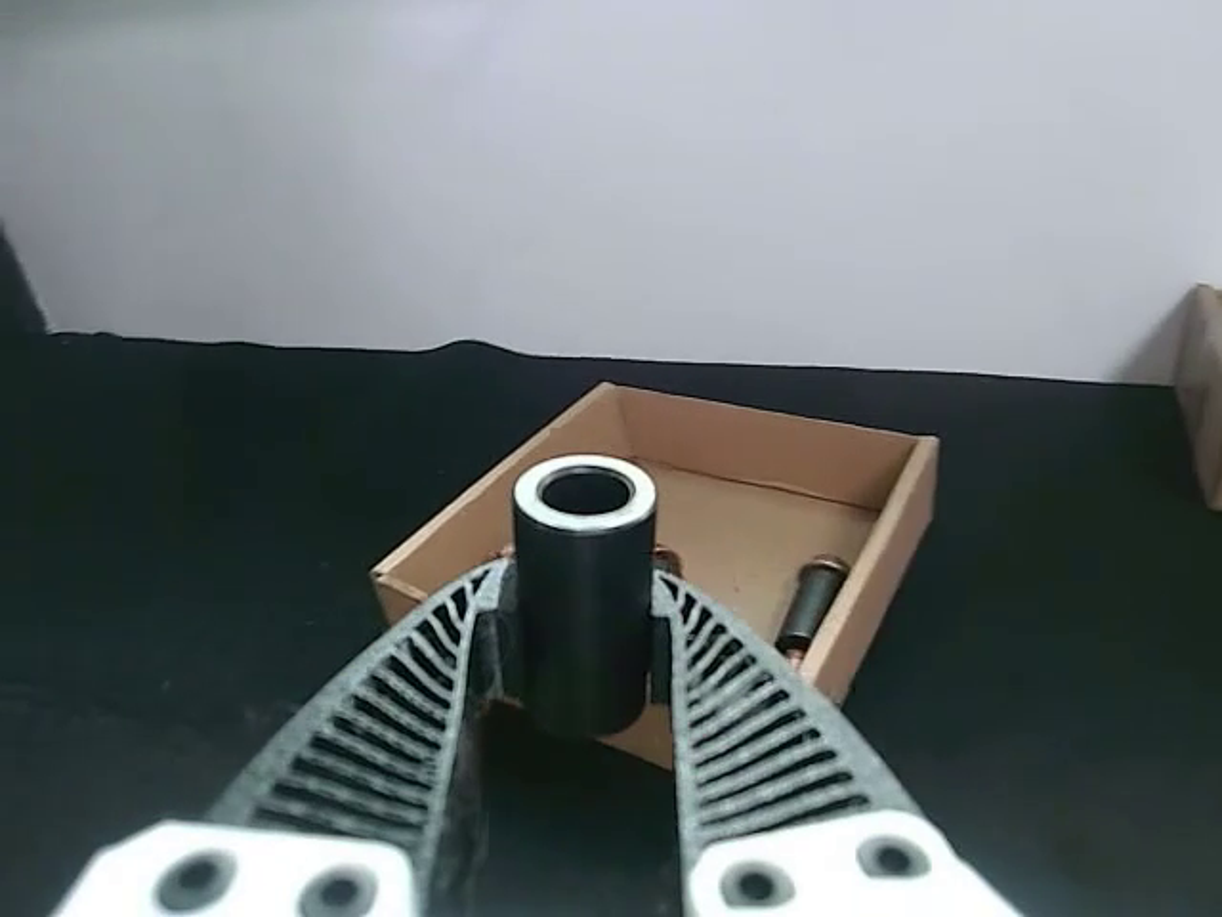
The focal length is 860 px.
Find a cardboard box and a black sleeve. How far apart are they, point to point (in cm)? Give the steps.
Cardboard box: at (883, 522), depth ~ 29.9 cm
Black sleeve: at (583, 575), depth ~ 11.5 cm
Gap across the image ~ 10.0 cm
Depth gap = 29.9 - 11.5 = 18.4 cm
Total distance = sqrt(gap across the image**2 + depth gap**2) = sqrt(10.0**2 + 18.4**2) = 20.9 cm
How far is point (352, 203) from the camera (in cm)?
52.8
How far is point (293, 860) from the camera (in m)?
0.07
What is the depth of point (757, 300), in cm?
46.6
